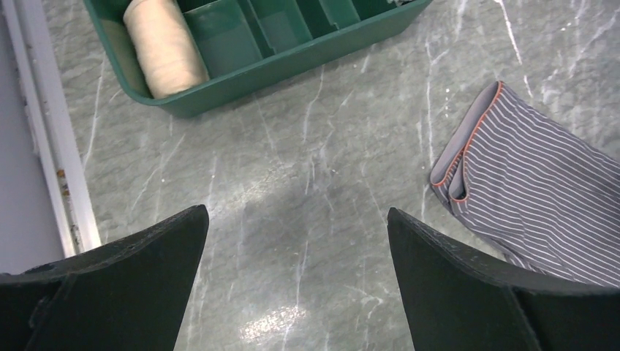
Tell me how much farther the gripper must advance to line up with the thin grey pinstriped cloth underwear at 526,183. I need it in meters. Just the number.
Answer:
0.147
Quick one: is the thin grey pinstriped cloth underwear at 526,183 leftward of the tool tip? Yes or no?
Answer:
No.
